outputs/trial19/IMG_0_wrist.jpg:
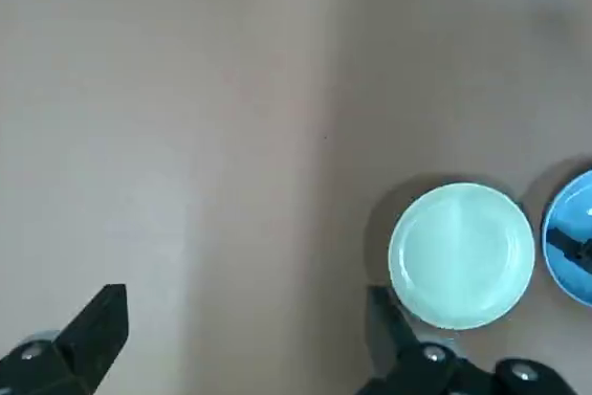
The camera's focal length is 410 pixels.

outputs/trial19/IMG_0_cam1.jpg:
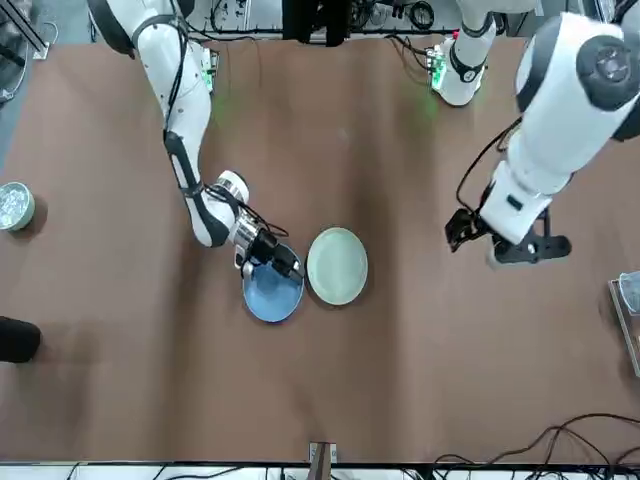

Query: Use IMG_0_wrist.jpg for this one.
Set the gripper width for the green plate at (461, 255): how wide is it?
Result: 20.1 centimetres.
